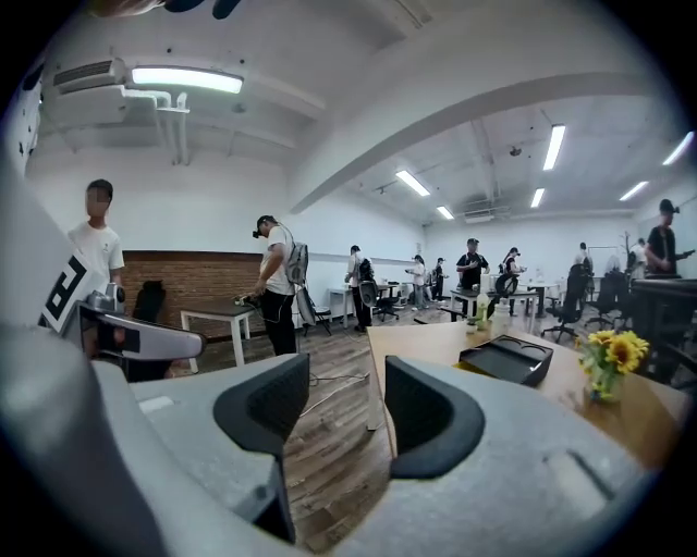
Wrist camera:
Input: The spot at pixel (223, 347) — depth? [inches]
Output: Approximately 79.8 in.
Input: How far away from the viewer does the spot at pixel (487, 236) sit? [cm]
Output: Approximately 426.4 cm.
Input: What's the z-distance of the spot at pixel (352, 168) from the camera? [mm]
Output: Approximately 1565 mm.
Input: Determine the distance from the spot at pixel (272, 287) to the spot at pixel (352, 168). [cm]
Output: Approximately 145.9 cm.
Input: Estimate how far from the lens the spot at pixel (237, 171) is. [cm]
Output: Approximately 222.0 cm.
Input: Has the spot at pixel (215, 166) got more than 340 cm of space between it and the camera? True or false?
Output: False.
